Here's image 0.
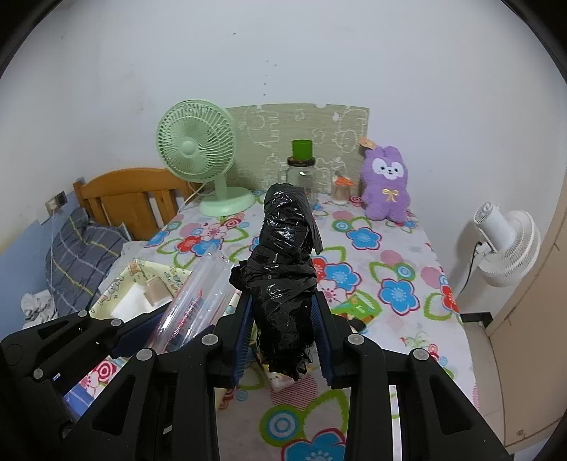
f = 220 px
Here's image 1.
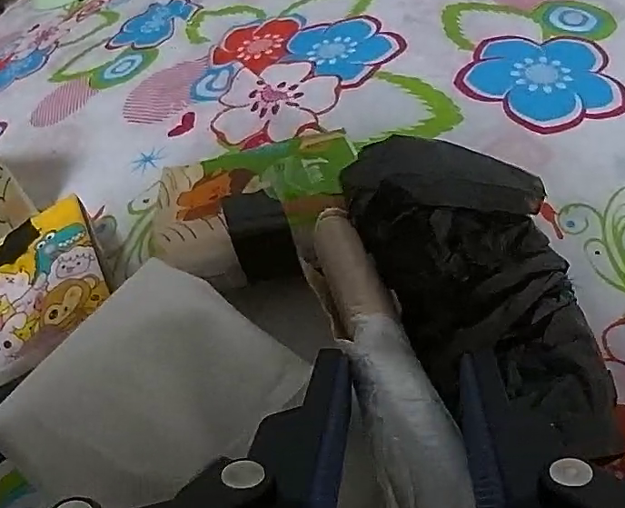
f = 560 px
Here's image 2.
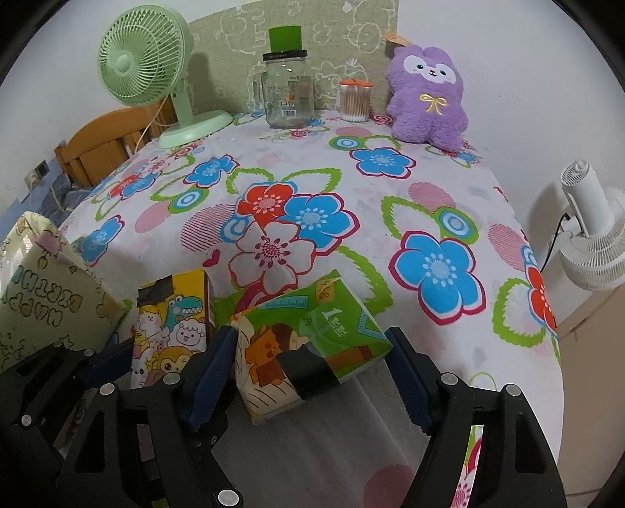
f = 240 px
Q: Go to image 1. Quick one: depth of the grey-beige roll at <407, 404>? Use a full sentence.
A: The camera depth at the grey-beige roll at <407, 404> is 115 mm.
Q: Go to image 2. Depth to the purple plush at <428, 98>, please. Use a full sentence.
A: The depth of the purple plush at <428, 98> is 262 mm.
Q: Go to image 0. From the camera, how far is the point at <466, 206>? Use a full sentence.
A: Relative to the camera, the point at <466, 206> sits at a depth of 572 mm.
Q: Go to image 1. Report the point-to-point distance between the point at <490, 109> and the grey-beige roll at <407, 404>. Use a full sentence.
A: The distance from the point at <490, 109> to the grey-beige roll at <407, 404> is 156 mm.
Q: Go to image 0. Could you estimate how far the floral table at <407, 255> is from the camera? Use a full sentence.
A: The image puts the floral table at <407, 255> at a depth of 417 mm.
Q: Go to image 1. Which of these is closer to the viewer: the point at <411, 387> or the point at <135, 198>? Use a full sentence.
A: For the point at <411, 387> versus the point at <135, 198>, closer to the camera is the point at <411, 387>.
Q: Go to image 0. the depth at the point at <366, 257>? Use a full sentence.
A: Looking through the camera, the point at <366, 257> is about 421 mm away.
